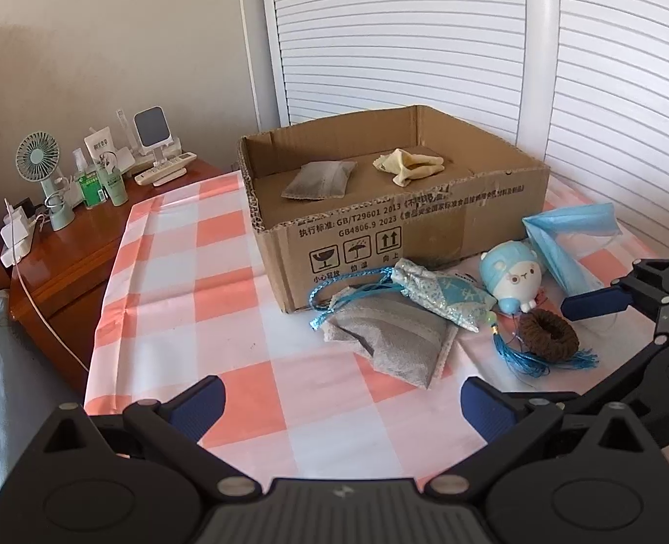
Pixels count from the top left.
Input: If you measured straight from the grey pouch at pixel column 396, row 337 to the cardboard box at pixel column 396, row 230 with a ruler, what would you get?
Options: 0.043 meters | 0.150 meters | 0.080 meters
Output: 0.080 meters
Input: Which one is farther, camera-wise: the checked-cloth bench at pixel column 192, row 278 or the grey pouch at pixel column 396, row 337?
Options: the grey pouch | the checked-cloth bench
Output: the checked-cloth bench
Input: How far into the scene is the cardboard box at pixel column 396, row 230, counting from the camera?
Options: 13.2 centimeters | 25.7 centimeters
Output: 25.7 centimeters
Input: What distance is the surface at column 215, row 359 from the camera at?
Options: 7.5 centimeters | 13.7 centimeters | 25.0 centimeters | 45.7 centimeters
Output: 25.0 centimeters
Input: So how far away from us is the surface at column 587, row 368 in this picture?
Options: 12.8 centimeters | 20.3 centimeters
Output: 20.3 centimeters
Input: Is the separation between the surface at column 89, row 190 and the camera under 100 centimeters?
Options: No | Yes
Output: Yes
